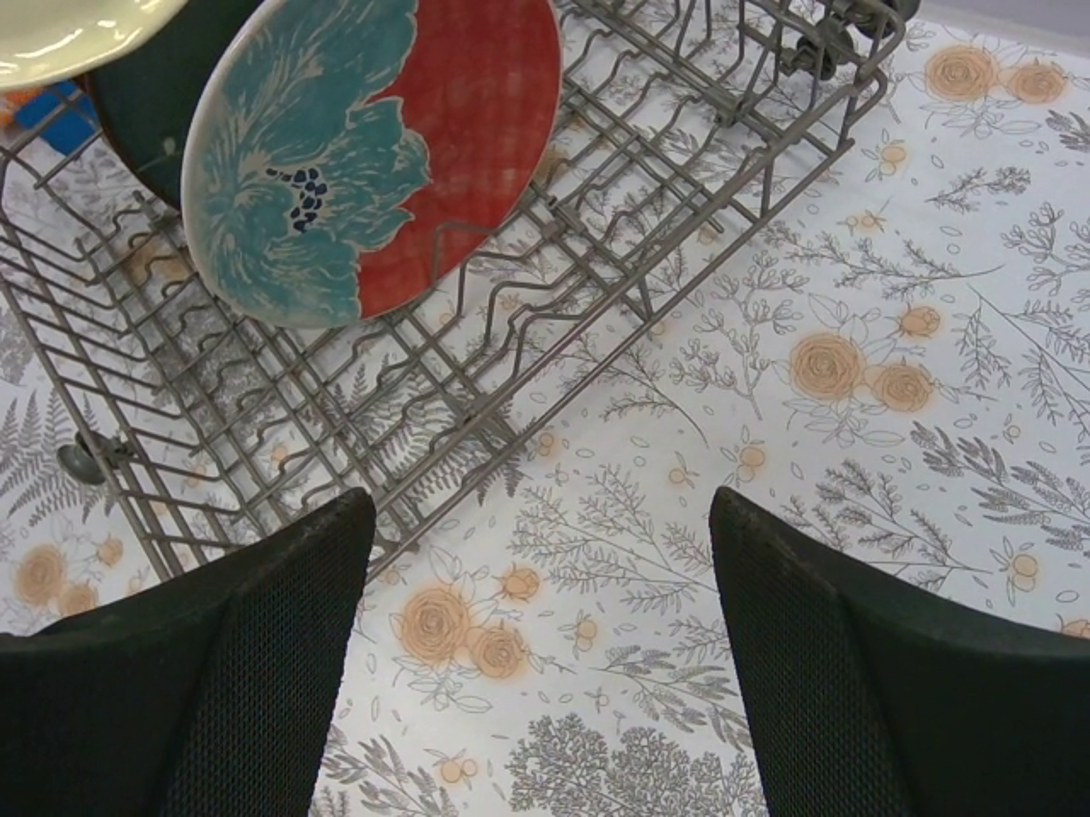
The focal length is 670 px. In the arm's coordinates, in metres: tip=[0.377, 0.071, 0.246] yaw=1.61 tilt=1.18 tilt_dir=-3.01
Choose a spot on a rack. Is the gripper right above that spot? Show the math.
Rack: at (705, 109)
Going straight down, the gripper lands at: (636, 573)
Error right in the picture ≈ 0.055 m
Error up in the picture ≈ 0.288 m
Picture right, in the arm's axes = (cos(yaw), sin(yaw)) = (cos(1.61), sin(1.61)) = (-0.039, 0.999)
Picture up, in the arm's axes = (-sin(yaw), cos(yaw)) = (-0.999, -0.039)
Move = error right × picture right + error up × picture up = 0.055 × (-0.039, 0.999) + 0.288 × (-0.999, -0.039) = (-0.290, 0.044) m
Target = tip + move = (0.377, 0.071) + (-0.290, 0.044) = (0.087, 0.115) m
Distance to move = √((-0.290)² + 0.044²) = 0.293 m
Lined up (within 0.02 m)? 0.293 ≥ 0.02, so no
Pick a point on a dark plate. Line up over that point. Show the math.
Dark plate: at (145, 94)
Going straight down, the gripper lands at: (636, 573)
Error right in the picture ≈ -0.220 m
Error up in the picture ≈ 0.223 m
Picture right, in the arm's axes = (cos(yaw), sin(yaw)) = (cos(1.61), sin(1.61)) = (-0.039, 0.999)
Picture up, in the arm's axes = (-sin(yaw), cos(yaw)) = (-0.999, -0.039)
Move = error right × picture right + error up × picture up = -0.220 × (-0.039, 0.999) + 0.223 × (-0.999, -0.039) = (-0.214, -0.228) m
Target = tip + move = (0.377, 0.071) + (-0.214, -0.228) = (0.163, -0.157) m
Distance to move = √((-0.214)² + (-0.228)²) = 0.313 m
Lined up already (within 0.02 m)? 0.313 ≥ 0.02, so no
